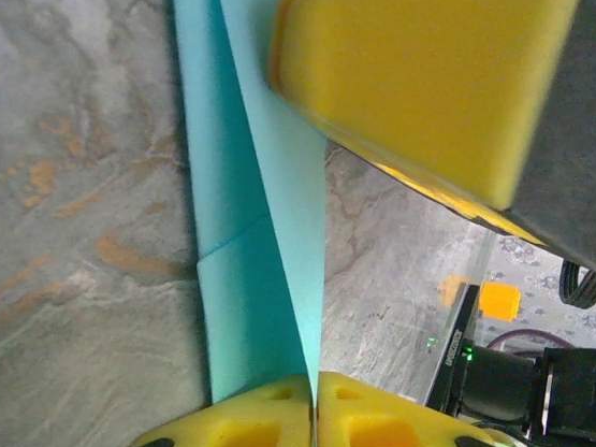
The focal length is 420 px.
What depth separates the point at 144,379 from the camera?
0.208 feet

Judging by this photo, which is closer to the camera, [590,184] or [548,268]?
[590,184]

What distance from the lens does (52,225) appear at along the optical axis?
4.8 centimetres

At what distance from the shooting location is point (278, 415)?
7.0 centimetres

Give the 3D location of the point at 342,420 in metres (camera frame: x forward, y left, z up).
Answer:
(0.067, -0.007, -0.032)

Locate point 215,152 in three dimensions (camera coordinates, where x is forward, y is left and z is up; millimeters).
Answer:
(68, 13, 11)

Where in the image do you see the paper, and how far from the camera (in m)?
[257, 301], 0.081 m

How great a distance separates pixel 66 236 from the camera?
50mm

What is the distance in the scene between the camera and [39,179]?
0.046m

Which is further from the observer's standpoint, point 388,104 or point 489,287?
point 489,287

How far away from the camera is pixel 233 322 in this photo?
0.255 feet

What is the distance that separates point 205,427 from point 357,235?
7.9 cm

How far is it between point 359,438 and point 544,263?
0.635m

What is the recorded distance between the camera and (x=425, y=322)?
254 mm

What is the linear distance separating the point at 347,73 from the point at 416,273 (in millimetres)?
164

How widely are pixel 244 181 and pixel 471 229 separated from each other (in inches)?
13.08

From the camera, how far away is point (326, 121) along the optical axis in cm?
6.5
